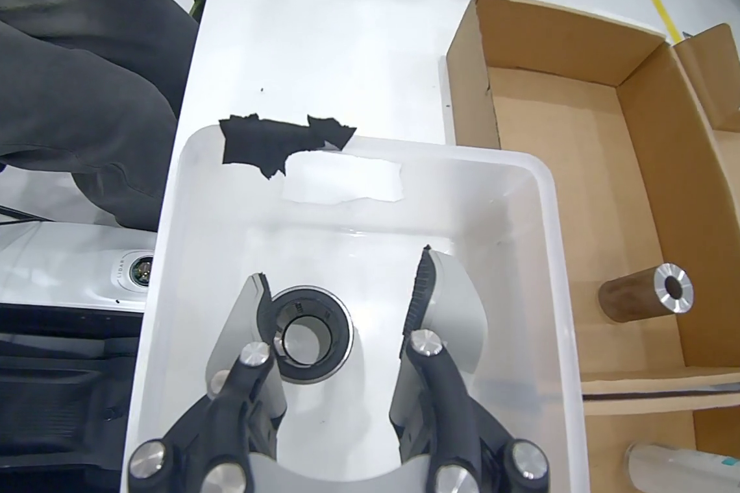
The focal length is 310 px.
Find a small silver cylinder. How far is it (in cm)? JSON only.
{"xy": [660, 290], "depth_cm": 21.2}
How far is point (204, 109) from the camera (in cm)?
26.9
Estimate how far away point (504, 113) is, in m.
0.298
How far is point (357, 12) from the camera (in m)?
0.316
